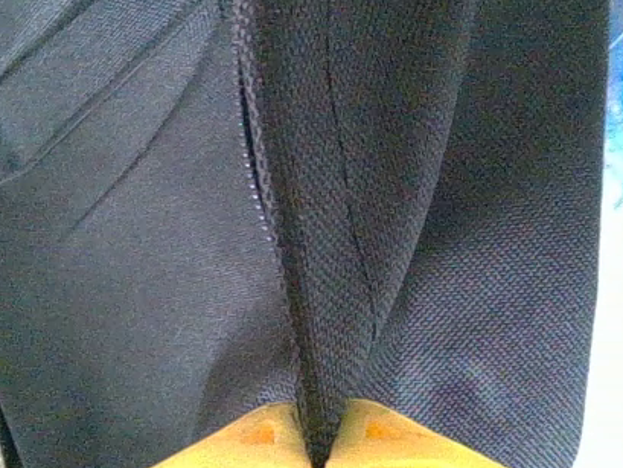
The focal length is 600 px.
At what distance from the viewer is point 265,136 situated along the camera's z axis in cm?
7.8

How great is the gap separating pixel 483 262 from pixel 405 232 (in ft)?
0.116

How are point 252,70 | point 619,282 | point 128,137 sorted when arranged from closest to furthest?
point 252,70
point 619,282
point 128,137

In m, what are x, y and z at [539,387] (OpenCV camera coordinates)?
(0.049, 0.033, 0.129)

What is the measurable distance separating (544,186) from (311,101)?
0.071 meters

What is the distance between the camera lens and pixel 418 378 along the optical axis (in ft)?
0.424

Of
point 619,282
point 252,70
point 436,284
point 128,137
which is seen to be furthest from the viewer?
point 128,137

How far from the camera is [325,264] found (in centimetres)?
8.6

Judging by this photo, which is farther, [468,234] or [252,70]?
[468,234]

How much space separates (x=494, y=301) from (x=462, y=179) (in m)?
0.027

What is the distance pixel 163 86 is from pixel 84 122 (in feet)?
0.152

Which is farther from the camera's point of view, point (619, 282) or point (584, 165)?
point (619, 282)

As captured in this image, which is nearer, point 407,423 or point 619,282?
point 407,423

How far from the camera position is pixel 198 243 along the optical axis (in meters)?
0.214

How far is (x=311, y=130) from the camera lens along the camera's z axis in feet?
0.272

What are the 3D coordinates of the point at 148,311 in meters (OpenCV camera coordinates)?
(-0.064, 0.030, 0.234)

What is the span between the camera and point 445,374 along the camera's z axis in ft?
0.423

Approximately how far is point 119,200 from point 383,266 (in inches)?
6.51

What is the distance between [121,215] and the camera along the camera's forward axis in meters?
0.235

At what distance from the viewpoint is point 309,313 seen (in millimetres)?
84

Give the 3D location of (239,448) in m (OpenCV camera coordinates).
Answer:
(-0.009, 0.027, 0.077)

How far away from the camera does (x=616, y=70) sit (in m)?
0.173

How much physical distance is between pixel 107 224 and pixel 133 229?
1.5cm
